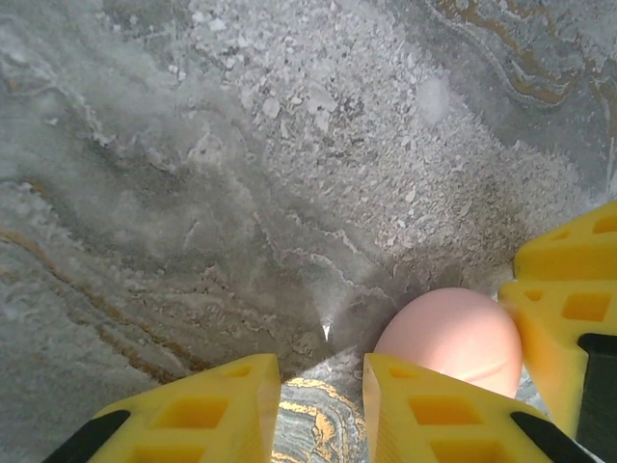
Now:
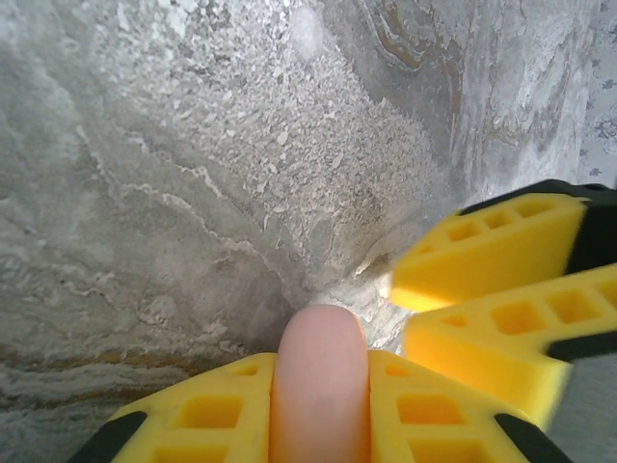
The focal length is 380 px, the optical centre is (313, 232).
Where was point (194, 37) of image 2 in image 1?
[335, 129]
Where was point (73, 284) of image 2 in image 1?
[249, 323]
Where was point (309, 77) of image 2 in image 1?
[436, 138]
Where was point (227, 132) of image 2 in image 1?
[361, 199]
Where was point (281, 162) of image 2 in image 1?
[410, 217]
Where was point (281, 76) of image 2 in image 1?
[408, 144]
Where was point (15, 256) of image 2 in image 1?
[216, 304]
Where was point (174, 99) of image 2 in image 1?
[319, 181]
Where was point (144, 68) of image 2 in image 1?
[298, 162]
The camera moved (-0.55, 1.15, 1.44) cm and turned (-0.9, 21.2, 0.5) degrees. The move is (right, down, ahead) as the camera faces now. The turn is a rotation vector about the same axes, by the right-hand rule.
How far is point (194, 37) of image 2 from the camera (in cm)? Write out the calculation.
Match in image 1: (335, 129)
Lens distortion: small
With the camera's turn undone = (335, 129) rotated by (0.9, -21.2, -0.5) degrees = (189, 118)
Parallax in y = 118 − 37 = 81 px
Pixels from centre = 118 − 232 = -114 px
Depth = (focal length × move down − pixels from centre × move ahead) ÷ parallax = (380 × 1.15 − (-114) × 1.44) ÷ 81 = (437 − (-164.16)) ÷ 81 = 601.16 ÷ 81 = 7.4 cm
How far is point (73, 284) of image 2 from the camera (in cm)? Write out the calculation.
Match in image 1: (249, 323)
Lens distortion: small
With the camera's turn undone = (249, 323) rotated by (0.9, -21.2, -0.5) degrees = (88, 331)
Parallax in y = 331 − 284 = 47 px
Pixels from centre = 331 − 232 = 99 px
Depth = (focal length × move down − pixels from centre × move ahead) ÷ parallax = (380 × 1.15 − 99 × 1.44) ÷ 47 = (437 − 142.56) ÷ 47 = 294.44 ÷ 47 = 6.3 cm
